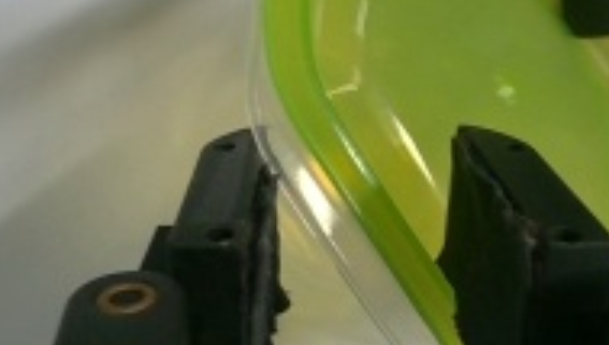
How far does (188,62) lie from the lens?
0.568 feet

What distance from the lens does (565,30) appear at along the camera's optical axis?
145mm

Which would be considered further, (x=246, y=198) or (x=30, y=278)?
(x=30, y=278)

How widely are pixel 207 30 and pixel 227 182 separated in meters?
0.099

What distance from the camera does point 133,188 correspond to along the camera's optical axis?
0.151 m

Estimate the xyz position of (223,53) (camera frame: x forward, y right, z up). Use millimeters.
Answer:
(180, -21, 31)

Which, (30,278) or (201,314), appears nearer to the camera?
(201,314)

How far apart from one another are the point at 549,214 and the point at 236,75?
4.53 inches

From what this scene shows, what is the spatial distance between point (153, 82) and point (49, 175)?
0.116 feet

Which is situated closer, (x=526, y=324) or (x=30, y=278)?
(x=526, y=324)

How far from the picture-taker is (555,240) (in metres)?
0.073

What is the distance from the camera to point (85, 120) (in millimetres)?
152

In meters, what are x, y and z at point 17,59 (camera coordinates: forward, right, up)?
(0.151, -0.062, 0.024)

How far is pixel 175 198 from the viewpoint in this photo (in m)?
0.155

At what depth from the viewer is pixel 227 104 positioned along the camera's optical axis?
174 mm

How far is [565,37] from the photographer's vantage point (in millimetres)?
145

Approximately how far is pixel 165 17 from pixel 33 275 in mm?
75
